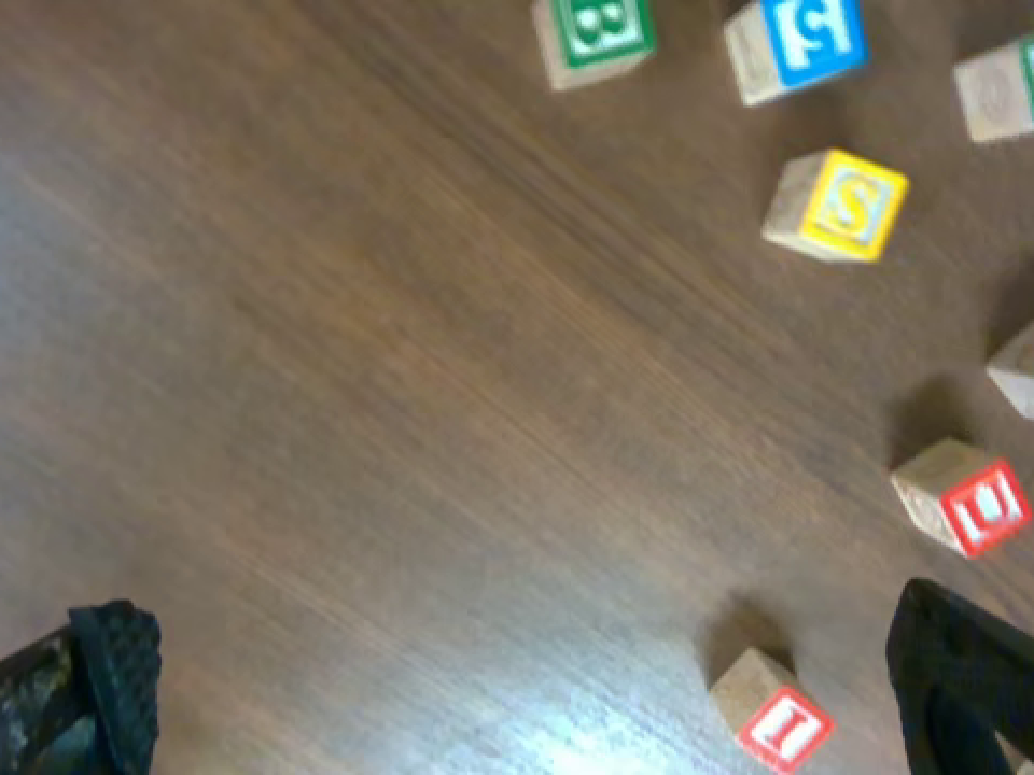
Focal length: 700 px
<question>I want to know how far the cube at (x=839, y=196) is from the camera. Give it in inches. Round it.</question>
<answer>9 inches</answer>
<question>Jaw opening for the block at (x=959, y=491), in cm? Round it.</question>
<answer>4 centimeters</answer>
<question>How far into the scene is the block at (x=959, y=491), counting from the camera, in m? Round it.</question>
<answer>0.26 meters</answer>
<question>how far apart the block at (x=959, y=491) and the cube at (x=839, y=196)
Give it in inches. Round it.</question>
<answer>5 inches</answer>
